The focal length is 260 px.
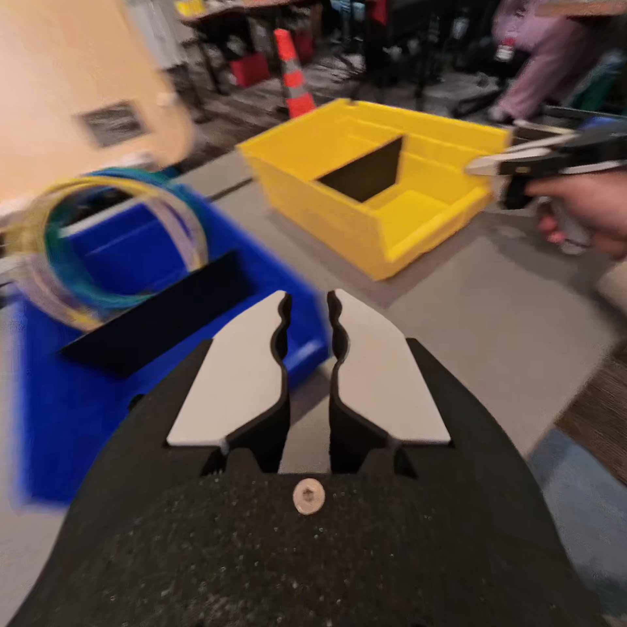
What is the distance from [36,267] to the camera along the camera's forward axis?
0.869 feet

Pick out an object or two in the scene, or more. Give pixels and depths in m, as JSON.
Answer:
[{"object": "grey table", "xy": [474, 322], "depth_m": 0.278}, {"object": "yellow bin", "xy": [322, 217], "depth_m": 0.337}, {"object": "beige panel", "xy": [68, 84], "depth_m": 0.315}, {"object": "black divider", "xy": [366, 173], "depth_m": 0.391}, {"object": "person", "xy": [542, 68], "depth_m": 1.332}, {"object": "blue bin", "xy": [102, 407], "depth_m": 0.244}]

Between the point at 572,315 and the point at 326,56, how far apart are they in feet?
17.133

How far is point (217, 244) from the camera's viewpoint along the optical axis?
345 mm

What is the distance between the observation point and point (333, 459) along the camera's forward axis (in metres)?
0.222

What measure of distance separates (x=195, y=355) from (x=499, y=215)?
0.439m

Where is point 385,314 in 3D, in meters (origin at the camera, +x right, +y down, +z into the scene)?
(0.082, 0.002, 0.300)

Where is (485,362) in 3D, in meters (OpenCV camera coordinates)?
(0.165, 0.047, 0.252)

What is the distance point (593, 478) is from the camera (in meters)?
0.268

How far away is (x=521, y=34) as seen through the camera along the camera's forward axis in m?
1.344

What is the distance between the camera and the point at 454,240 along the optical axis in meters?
0.354

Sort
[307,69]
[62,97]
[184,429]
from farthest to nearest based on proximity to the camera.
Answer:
[307,69], [62,97], [184,429]

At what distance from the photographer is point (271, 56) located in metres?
3.821

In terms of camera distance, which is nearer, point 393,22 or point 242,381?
point 242,381

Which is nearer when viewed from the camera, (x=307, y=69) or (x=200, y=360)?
(x=200, y=360)

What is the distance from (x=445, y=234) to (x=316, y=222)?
0.166m

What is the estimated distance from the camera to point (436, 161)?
376 millimetres

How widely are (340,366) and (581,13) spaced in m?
1.673
